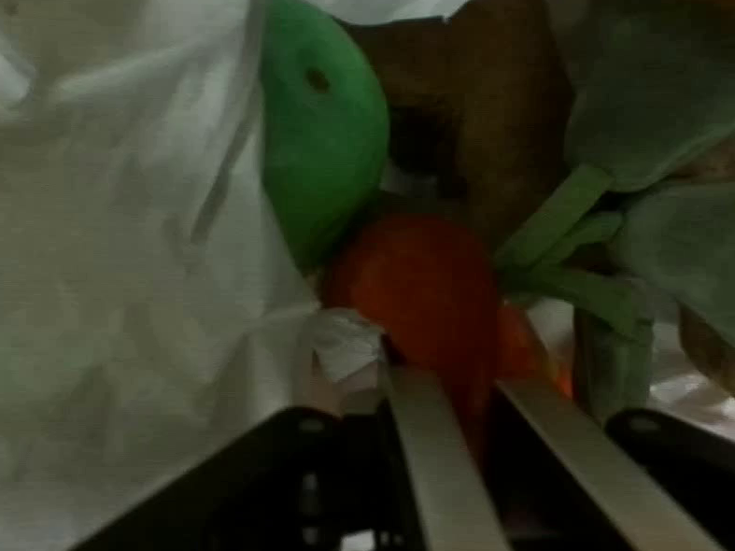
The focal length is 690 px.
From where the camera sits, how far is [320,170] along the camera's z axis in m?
0.156

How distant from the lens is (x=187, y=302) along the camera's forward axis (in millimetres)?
133

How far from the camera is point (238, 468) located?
103 mm

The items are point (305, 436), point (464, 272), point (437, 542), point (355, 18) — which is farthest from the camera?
point (355, 18)

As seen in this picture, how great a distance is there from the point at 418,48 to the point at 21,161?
0.427 ft

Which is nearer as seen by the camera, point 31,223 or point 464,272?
point 31,223

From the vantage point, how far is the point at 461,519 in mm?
89

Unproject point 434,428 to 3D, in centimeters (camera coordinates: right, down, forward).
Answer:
(1.1, 2.5, 11.5)

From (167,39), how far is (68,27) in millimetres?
18

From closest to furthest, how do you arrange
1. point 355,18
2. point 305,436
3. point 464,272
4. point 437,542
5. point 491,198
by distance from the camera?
point 437,542 < point 305,436 < point 464,272 < point 355,18 < point 491,198

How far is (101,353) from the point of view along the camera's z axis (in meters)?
0.125

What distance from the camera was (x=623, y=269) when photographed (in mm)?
202

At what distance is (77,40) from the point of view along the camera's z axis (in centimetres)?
12.3

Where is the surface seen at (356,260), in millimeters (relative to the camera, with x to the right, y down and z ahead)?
(-3, -3, 157)

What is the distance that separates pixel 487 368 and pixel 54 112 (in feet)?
0.322

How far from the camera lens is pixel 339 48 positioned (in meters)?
0.163

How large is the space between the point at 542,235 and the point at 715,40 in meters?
0.074

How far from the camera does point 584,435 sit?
11.5cm

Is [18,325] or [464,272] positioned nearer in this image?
[18,325]

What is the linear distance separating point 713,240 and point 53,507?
170 mm

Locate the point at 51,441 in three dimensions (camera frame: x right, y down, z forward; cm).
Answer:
(-5.8, 3.0, 12.0)

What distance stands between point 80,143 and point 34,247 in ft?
0.071

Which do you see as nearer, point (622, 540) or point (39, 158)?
point (622, 540)
